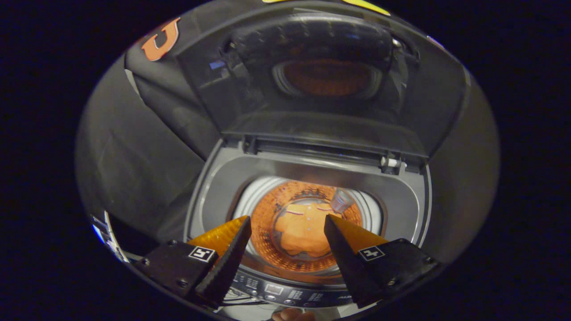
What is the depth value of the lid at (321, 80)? 13.2 centimetres
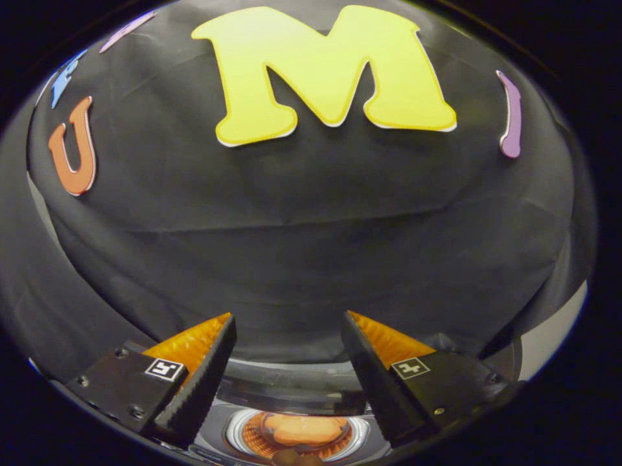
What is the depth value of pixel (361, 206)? 33.9 centimetres
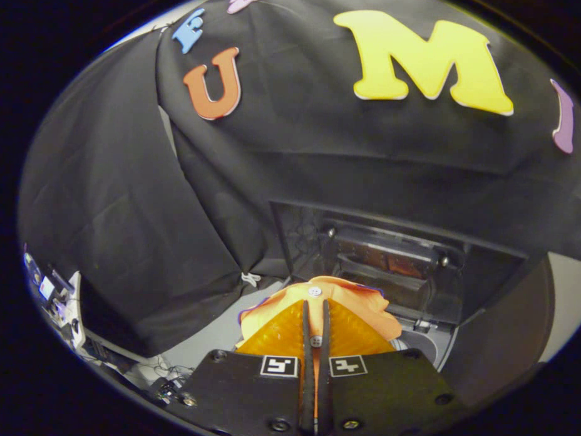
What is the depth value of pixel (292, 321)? 10.8 centimetres
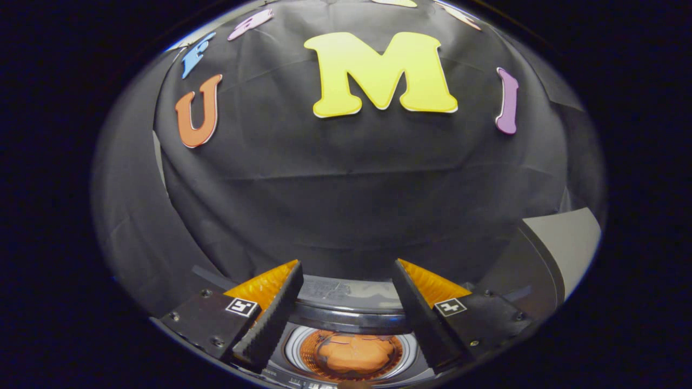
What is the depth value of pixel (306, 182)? 47.4 centimetres
